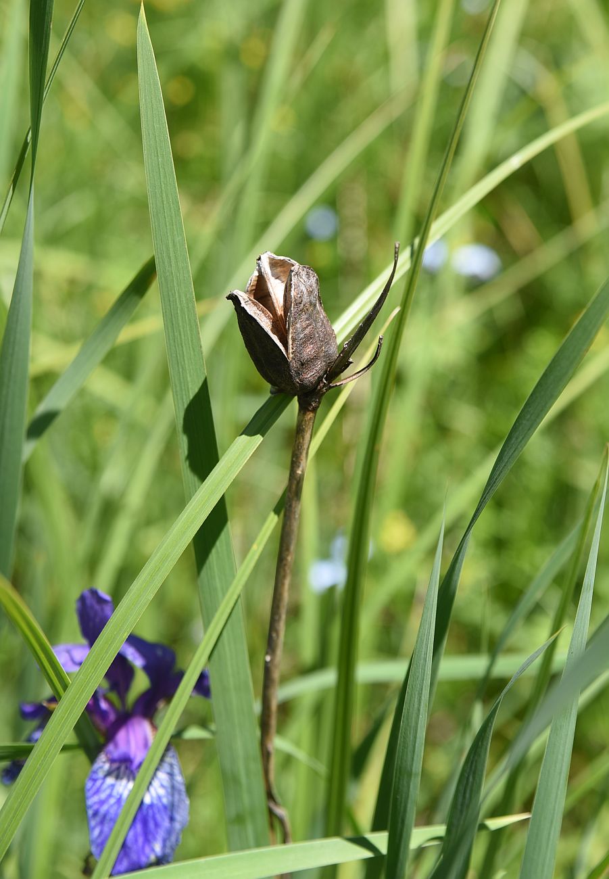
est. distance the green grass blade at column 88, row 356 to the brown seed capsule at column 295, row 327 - 8.4 cm
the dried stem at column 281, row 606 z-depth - 27.7 cm
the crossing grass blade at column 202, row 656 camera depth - 26.1 cm
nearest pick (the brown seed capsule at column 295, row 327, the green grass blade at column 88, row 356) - the brown seed capsule
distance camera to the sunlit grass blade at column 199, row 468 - 27.4 cm
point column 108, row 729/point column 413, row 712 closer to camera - point column 413, row 712
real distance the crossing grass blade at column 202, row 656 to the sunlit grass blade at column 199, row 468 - 4.3 cm
